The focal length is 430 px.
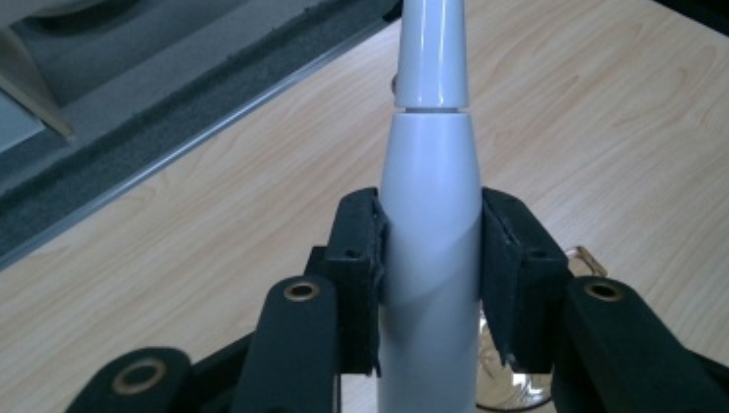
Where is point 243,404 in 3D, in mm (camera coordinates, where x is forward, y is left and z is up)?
(51, 14, -23)

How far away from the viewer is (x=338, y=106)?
40.7 centimetres

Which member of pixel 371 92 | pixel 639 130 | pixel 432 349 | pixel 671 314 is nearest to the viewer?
pixel 432 349

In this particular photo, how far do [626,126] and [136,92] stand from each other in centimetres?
141.4

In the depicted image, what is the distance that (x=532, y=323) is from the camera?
0.076 metres

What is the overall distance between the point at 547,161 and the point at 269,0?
141.9cm

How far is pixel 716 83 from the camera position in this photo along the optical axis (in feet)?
1.170

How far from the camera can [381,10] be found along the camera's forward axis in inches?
54.82

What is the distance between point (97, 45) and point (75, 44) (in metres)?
0.091

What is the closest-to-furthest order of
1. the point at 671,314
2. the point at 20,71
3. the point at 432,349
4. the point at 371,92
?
the point at 432,349
the point at 671,314
the point at 371,92
the point at 20,71

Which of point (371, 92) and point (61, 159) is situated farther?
point (61, 159)

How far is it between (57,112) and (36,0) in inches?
14.26

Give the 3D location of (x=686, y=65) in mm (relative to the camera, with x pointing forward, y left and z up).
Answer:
(370, -295, 129)

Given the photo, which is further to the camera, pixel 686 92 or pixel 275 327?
pixel 686 92

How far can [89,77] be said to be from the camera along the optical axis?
1.432 m

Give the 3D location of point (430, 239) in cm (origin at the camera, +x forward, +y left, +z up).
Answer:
(9.0, -1.4, -0.7)

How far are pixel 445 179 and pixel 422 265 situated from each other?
0.019m

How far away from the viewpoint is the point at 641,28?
0.399m

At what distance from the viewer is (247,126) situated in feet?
1.353

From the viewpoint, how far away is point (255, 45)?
1388 millimetres

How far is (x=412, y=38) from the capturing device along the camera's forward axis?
0.294ft

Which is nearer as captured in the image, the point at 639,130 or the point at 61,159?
the point at 639,130
